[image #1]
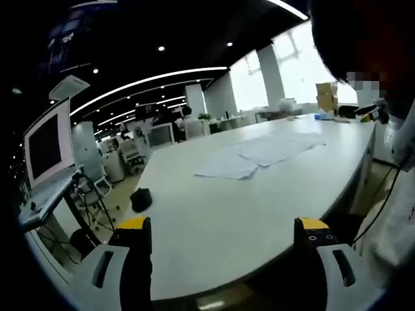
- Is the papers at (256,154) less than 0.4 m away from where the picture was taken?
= no
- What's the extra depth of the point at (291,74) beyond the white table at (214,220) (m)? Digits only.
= 2.07
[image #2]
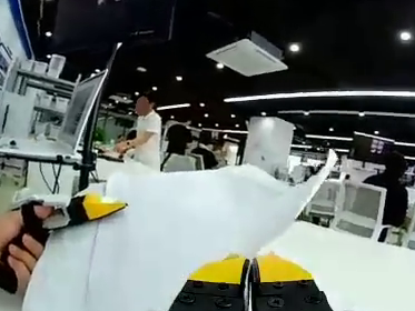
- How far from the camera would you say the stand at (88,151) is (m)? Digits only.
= 0.71
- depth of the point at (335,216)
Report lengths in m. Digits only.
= 2.01
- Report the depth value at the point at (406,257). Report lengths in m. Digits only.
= 0.49
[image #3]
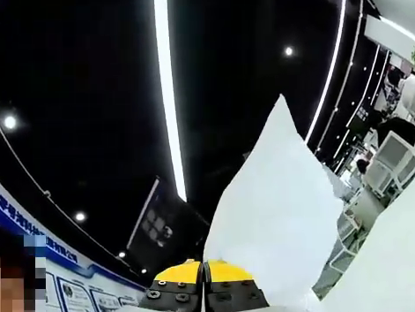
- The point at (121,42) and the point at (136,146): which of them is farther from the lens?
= point at (136,146)
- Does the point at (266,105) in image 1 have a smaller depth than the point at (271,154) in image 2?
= yes
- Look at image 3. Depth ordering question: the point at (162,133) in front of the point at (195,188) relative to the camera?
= yes
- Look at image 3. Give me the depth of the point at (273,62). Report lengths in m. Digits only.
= 2.45
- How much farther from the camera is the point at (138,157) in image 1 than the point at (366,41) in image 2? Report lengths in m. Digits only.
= 0.71
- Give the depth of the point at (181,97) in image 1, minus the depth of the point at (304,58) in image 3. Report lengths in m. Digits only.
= 3.52
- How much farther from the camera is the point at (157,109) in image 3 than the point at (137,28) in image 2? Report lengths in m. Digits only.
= 1.57
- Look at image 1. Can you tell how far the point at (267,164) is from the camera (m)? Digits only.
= 0.41
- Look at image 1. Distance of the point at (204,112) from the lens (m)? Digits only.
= 6.08
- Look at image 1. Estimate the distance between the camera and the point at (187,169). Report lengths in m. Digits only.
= 0.52
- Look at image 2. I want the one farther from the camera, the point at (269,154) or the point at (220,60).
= point at (269,154)
